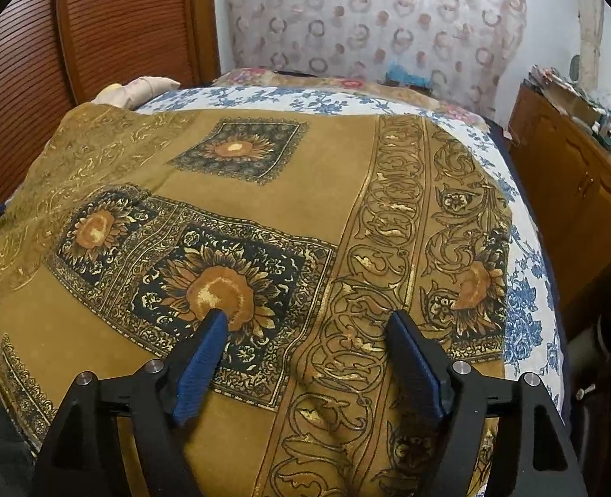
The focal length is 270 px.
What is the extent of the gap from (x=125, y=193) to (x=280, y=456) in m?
0.19

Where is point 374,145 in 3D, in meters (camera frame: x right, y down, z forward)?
(0.052, -0.078, 0.186)

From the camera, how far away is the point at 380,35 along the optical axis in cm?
136.3

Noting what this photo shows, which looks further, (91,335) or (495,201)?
(495,201)

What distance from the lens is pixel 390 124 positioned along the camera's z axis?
0.630 feet

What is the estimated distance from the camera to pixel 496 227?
0.13 meters

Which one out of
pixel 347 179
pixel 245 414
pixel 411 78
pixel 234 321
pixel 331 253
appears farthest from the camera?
pixel 411 78

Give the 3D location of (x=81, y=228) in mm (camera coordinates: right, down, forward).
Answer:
(-154, -13, 135)

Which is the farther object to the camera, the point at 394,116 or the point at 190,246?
the point at 394,116

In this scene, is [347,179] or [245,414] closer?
[245,414]

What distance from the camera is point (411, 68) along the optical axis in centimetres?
146.3

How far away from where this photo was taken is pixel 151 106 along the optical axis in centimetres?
33.8

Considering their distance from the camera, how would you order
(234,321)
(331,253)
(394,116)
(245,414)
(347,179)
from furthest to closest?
(394,116) → (347,179) → (331,253) → (234,321) → (245,414)

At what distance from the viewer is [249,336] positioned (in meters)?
0.11

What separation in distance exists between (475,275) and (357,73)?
2.03 metres

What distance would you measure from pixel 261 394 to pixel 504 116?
2265mm

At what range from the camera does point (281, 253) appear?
0.428 feet

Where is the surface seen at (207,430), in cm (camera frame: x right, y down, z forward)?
(-3.8, 7.1, 8.1)

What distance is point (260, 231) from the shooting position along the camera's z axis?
13.9cm

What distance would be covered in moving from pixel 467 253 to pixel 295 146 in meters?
0.15

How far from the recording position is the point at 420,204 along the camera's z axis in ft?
0.48

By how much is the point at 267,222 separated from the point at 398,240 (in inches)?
2.77

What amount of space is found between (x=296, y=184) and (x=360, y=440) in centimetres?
14.2
